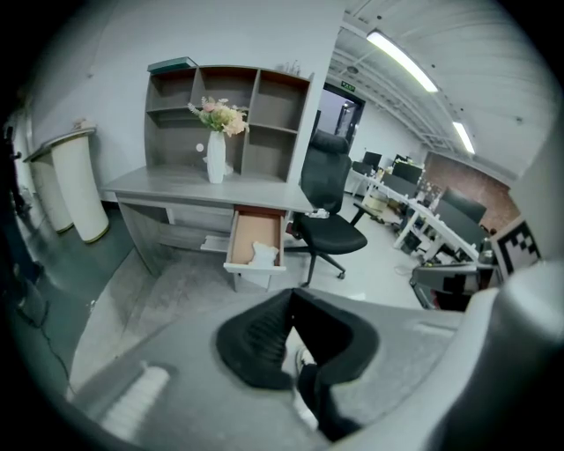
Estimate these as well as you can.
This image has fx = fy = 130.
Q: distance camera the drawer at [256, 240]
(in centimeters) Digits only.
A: 52.3
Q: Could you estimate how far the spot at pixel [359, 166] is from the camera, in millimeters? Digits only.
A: 2760
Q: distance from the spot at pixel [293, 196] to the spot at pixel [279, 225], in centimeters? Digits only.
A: 13.7
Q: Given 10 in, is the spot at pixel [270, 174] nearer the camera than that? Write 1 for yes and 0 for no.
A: 0
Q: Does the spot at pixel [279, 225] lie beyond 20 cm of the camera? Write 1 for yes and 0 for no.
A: 1
